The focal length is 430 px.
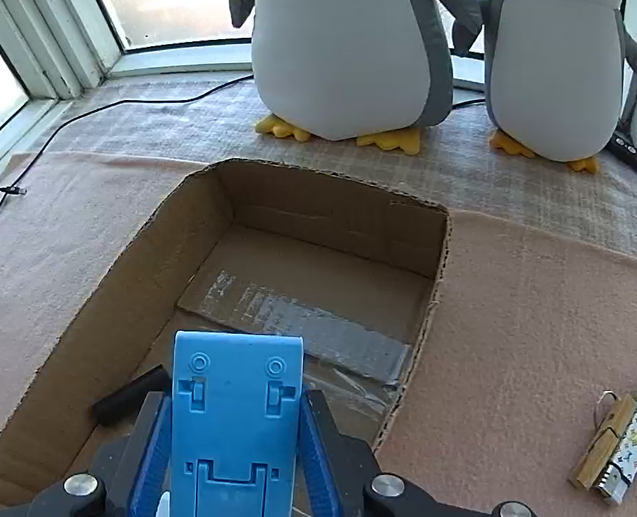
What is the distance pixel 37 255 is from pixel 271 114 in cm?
26.0

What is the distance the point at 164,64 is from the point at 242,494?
54.3 cm

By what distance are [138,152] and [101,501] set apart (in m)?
0.409

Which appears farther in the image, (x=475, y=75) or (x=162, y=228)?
(x=475, y=75)

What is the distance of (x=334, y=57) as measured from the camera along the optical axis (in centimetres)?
31.1

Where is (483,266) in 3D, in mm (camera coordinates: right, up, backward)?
(111, -4, -277)

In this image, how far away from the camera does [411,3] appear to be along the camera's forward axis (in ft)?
0.918

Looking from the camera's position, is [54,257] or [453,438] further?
[54,257]

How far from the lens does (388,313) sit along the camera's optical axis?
10.08 inches

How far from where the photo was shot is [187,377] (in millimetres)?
112

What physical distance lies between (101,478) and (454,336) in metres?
0.217

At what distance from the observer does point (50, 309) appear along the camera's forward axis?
0.296 meters

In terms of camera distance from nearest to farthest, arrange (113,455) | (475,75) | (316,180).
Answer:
1. (113,455)
2. (316,180)
3. (475,75)

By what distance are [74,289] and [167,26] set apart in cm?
39.4

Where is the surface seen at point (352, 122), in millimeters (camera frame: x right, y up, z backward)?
(31, 113, -349)

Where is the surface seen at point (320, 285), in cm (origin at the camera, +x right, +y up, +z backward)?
(0.2, -1.7, -27.5)

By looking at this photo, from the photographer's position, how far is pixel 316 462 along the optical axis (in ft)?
0.294

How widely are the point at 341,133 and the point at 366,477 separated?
31.9 cm

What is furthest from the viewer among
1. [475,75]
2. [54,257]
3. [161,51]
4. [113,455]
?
[161,51]

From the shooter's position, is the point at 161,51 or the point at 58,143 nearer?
the point at 58,143

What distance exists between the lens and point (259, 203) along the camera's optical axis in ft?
0.969

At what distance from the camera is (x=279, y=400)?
11.4cm

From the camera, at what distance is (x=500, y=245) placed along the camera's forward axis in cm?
28.5
